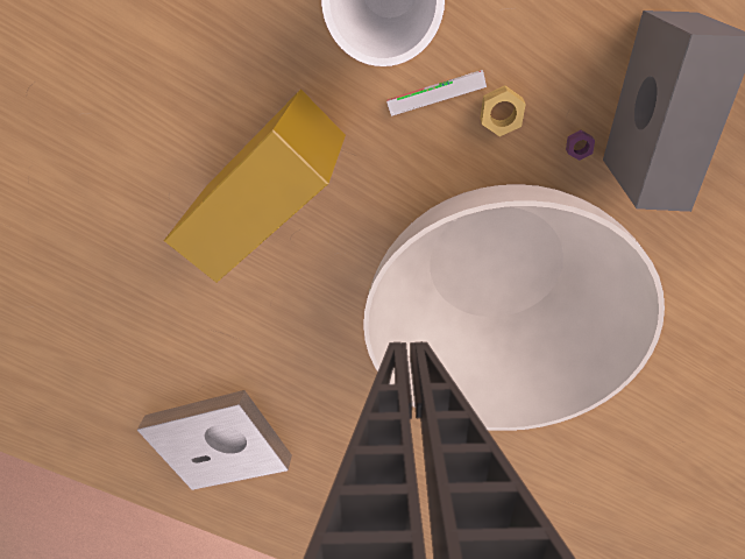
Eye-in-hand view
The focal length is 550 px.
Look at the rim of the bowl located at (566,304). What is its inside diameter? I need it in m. 0.186
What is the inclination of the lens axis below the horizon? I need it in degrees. 55
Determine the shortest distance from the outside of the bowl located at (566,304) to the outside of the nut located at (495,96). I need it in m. 0.033
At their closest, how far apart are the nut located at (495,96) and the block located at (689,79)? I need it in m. 0.061
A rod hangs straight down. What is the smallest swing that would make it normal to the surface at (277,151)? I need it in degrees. 0
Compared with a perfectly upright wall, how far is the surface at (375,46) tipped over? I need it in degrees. 6
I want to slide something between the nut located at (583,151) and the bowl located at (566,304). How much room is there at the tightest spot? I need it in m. 0.030
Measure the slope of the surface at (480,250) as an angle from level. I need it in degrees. 0
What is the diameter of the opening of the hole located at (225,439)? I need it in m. 0.043
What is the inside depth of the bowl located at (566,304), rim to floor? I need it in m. 0.082
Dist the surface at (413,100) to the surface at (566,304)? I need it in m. 0.199
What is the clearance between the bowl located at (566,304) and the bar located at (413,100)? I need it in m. 0.062
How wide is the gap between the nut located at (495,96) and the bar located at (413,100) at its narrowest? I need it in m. 0.005
